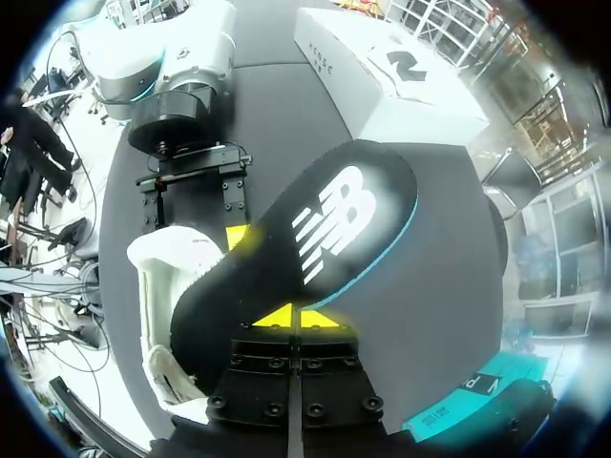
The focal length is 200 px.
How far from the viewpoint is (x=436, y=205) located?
253 millimetres

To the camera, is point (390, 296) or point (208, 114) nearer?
point (208, 114)

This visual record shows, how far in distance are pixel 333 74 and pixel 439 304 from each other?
0.376 m

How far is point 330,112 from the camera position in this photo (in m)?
0.270

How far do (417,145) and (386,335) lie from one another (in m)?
0.295

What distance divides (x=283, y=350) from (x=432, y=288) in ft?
0.809

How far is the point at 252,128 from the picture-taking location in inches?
9.90

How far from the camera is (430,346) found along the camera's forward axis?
205 mm

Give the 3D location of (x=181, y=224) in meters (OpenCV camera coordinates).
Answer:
(-0.141, -0.008, 0.214)

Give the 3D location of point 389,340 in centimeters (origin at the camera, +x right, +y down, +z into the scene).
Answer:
(11.3, 13.5, 20.5)

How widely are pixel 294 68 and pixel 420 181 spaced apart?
0.308 metres

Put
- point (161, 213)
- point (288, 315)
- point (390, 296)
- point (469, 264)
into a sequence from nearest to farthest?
point (288, 315)
point (161, 213)
point (390, 296)
point (469, 264)

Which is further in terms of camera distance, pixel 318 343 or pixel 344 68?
pixel 344 68

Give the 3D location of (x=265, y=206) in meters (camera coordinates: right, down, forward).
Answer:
(-0.038, -0.028, 0.228)

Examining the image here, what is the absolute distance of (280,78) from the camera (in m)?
0.283

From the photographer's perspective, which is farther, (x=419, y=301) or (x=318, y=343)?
(x=419, y=301)

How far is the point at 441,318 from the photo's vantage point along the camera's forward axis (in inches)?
8.51

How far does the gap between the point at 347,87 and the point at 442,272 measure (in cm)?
29.3

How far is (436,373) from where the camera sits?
0.642 feet

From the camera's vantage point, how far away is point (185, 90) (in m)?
0.148

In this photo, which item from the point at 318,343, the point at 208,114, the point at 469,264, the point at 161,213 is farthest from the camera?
the point at 469,264

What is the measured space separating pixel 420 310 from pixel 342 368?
0.215 m

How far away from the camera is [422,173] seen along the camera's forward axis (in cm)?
26.3
